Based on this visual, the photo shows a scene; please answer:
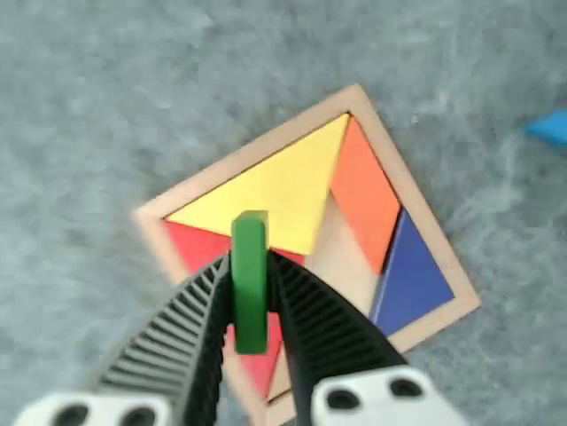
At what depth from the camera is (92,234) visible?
194 millimetres

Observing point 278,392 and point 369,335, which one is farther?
point 278,392

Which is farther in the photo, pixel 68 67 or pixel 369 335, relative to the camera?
pixel 68 67

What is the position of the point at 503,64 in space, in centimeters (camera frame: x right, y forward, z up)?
(11.0, 20.0, 7.4)

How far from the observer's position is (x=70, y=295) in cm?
19.3

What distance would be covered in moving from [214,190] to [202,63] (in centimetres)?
6.4

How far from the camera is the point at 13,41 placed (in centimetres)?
19.5

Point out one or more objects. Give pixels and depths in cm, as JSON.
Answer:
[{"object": "square wooden tray", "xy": [248, 161], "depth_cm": 18.6}, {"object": "dark blue triangle", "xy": [411, 280], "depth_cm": 19.0}, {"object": "orange parallelogram", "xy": [368, 196], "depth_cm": 18.8}, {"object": "red triangle", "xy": [199, 244], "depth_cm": 18.5}, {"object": "big yellow triangle", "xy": [274, 190], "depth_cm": 18.6}]

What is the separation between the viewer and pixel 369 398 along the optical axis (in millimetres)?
72

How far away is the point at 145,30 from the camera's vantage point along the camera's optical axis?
196mm

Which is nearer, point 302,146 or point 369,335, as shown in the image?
point 369,335

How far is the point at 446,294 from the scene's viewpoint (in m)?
0.19

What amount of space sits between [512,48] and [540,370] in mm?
161

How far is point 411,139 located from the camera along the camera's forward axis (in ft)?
0.65

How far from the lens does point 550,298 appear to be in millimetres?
200

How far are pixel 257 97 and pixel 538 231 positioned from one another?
0.15m

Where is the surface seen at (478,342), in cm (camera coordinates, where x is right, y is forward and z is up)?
(9.7, 19.9, -6.3)
